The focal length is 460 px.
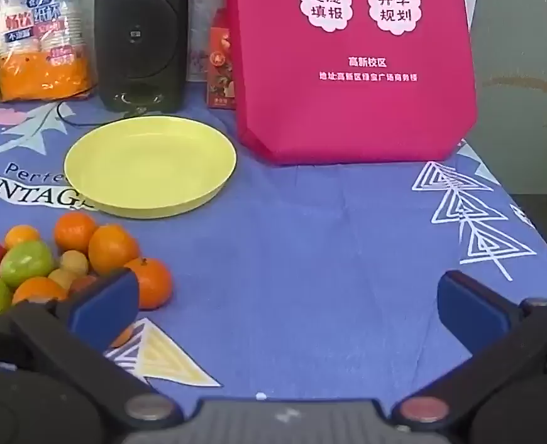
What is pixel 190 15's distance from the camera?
66.1 centimetres

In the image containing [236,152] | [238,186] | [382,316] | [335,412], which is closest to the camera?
[335,412]

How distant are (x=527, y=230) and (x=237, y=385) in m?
0.34

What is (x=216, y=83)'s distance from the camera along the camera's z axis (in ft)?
1.98

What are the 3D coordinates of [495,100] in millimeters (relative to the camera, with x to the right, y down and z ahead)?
(407, -213, 768)

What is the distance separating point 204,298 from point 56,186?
22.9 cm

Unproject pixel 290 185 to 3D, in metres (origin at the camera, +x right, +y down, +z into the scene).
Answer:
(0.018, -0.038, 0.489)

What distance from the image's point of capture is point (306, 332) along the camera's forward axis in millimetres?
322

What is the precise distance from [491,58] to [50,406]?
2.754 feet

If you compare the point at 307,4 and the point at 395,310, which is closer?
the point at 395,310

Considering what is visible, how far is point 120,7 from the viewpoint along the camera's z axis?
1.729 feet

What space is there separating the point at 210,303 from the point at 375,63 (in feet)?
1.16

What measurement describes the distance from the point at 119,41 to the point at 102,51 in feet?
0.10

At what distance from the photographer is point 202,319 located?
32.6 centimetres

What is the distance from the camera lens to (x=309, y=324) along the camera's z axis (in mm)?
329

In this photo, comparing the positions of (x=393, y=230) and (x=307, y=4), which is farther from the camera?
(x=307, y=4)

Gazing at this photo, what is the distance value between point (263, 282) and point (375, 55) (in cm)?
32.0

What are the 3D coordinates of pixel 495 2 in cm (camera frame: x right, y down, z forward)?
(37.6, -36.0, 65.9)

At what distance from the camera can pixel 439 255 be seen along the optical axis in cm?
40.5

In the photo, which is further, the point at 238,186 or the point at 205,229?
the point at 238,186

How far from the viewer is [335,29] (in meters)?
0.51

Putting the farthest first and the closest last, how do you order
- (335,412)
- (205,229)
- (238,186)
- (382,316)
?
1. (238,186)
2. (205,229)
3. (382,316)
4. (335,412)

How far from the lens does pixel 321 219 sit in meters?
0.45
